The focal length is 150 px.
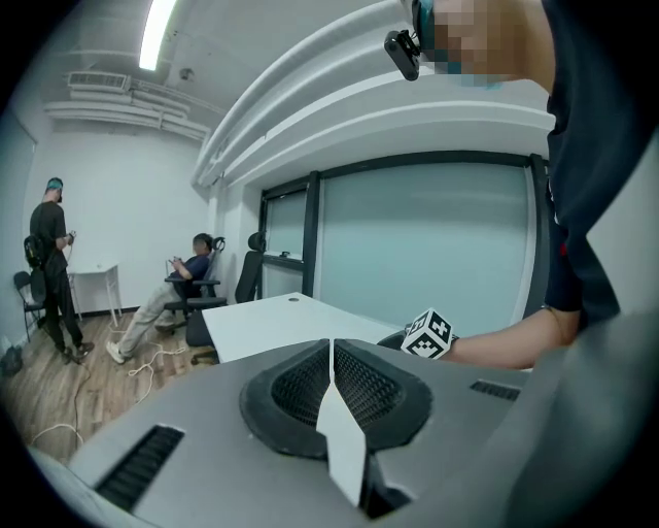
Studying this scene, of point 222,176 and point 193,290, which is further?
point 222,176

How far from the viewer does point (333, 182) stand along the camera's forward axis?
131.8cm

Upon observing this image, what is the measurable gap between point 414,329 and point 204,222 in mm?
3033

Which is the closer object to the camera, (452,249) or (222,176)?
(452,249)

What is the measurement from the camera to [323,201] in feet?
4.558

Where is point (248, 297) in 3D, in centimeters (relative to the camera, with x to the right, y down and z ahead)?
(-59.1, 24.9, 103.3)

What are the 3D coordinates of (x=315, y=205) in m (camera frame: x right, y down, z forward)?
(-0.136, -0.524, 1.365)

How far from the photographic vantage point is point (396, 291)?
1.063 metres

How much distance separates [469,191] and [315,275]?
4.546ft

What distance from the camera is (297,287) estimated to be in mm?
1687

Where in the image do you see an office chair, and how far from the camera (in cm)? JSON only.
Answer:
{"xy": [201, 300], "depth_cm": 78.5}

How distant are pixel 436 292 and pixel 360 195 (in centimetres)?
90.7

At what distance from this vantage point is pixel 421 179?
35.40 inches

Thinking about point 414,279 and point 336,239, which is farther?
point 336,239

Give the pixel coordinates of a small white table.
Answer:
(97, 268)

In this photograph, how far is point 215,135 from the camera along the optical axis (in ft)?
3.046

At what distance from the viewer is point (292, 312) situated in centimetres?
76.9

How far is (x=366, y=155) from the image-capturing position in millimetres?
985

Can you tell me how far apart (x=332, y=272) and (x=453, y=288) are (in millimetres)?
955
